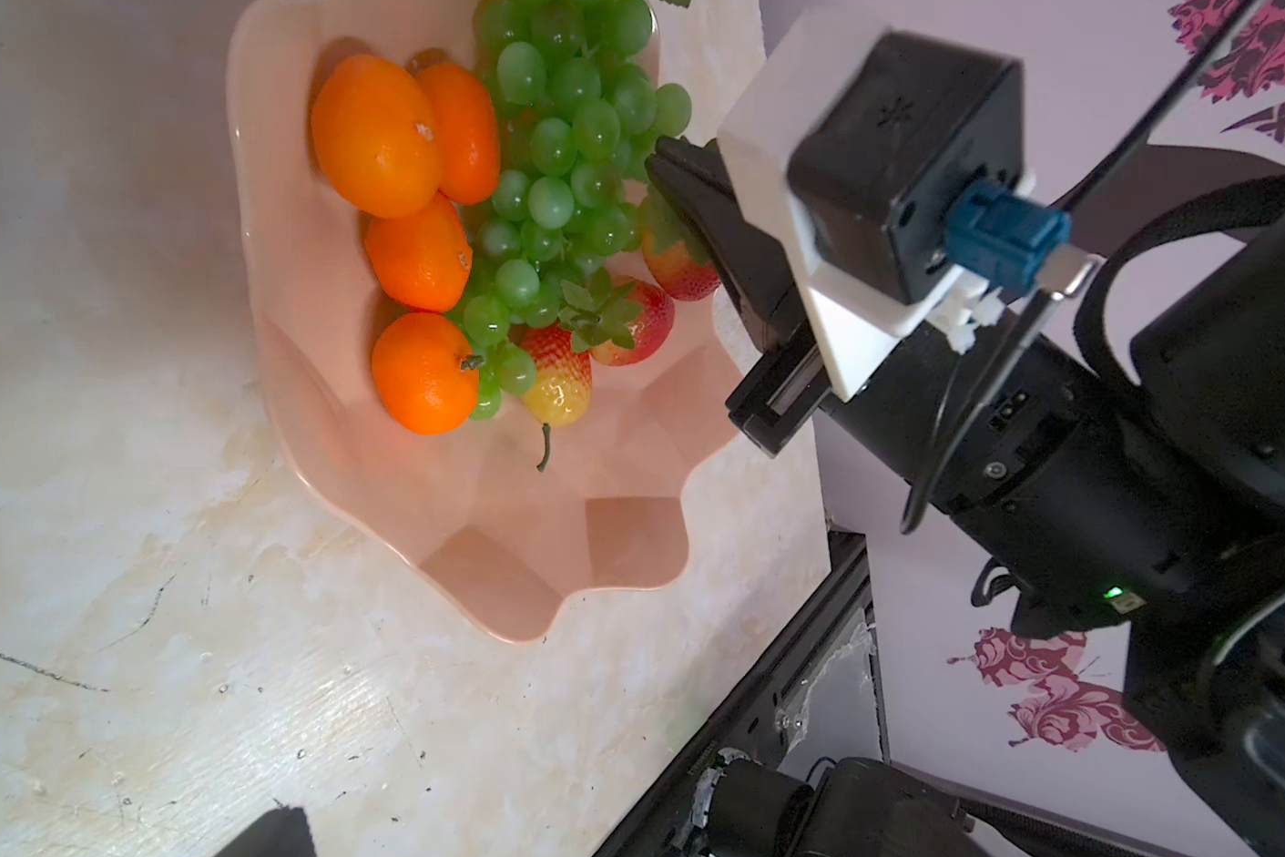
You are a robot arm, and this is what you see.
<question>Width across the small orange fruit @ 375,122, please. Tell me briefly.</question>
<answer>Roughly 3.7 cm.</answer>
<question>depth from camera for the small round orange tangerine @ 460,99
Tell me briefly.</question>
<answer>Roughly 21.3 cm.</answer>
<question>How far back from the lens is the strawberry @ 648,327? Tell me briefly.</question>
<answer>The depth is 28.1 cm.</answer>
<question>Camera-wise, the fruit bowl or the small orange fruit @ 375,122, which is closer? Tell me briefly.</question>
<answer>The small orange fruit is in front.</answer>
